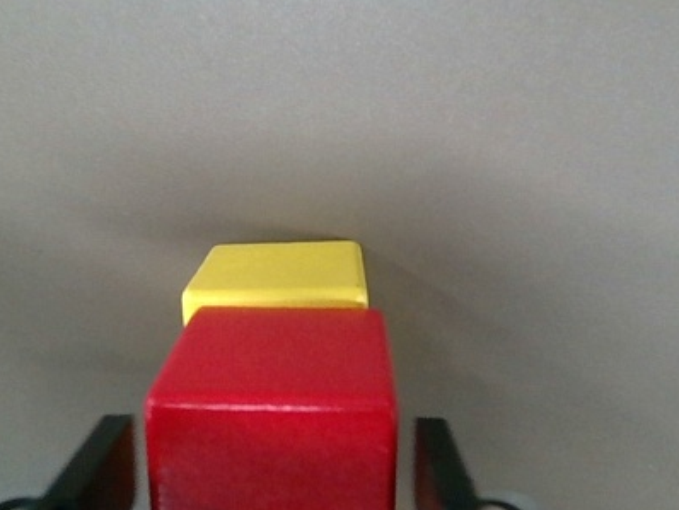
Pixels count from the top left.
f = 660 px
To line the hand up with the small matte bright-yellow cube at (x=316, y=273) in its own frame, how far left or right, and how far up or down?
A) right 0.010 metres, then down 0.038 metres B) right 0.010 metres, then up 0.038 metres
B)
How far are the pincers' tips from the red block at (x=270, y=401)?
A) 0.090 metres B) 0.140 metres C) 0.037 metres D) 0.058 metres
C)
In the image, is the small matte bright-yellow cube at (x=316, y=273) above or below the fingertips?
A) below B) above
B)
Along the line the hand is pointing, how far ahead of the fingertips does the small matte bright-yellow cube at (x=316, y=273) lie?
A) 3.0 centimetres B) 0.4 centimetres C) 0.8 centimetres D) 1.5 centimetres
A)
